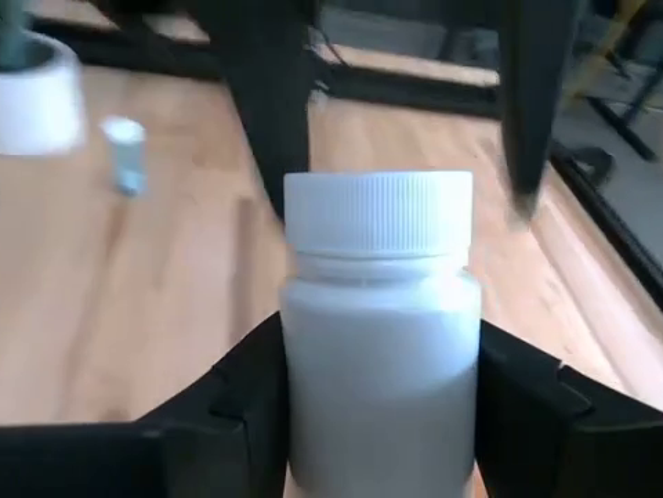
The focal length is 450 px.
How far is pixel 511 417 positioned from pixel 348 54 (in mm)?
661

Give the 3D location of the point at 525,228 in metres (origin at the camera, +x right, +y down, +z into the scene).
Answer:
(0.204, -0.021, 0.467)

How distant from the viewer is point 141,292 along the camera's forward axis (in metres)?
0.316

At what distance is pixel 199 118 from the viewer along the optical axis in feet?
1.585

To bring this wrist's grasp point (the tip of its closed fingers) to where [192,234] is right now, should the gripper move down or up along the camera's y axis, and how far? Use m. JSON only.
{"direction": "up", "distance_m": 0.031}

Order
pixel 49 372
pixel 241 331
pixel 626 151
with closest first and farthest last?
pixel 49 372, pixel 241 331, pixel 626 151

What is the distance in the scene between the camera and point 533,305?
0.390 meters

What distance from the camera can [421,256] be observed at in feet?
0.235

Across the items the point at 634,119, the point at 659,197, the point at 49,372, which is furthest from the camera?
the point at 634,119

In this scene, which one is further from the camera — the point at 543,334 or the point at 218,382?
the point at 543,334

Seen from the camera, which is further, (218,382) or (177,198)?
(177,198)

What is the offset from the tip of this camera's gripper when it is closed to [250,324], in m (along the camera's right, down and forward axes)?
(-0.069, 0.034, 0.207)

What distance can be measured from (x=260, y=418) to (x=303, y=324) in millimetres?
17

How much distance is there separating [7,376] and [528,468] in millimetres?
290

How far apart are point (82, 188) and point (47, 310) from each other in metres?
0.123

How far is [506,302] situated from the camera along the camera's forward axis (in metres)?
0.386

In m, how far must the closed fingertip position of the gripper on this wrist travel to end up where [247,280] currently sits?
0.247

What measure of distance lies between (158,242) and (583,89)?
357.1cm

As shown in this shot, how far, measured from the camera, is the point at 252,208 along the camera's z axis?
1.316 ft

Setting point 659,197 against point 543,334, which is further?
point 659,197

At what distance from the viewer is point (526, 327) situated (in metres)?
0.370

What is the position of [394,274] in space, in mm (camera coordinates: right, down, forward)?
(10, 4, 71)

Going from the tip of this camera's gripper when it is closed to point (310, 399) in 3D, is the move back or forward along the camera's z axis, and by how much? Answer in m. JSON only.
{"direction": "back", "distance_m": 0.032}

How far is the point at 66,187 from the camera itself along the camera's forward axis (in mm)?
370

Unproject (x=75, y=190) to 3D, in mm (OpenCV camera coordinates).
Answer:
(-212, -49, 371)

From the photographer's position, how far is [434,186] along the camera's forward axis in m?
0.071

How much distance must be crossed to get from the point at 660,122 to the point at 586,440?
12.754 feet
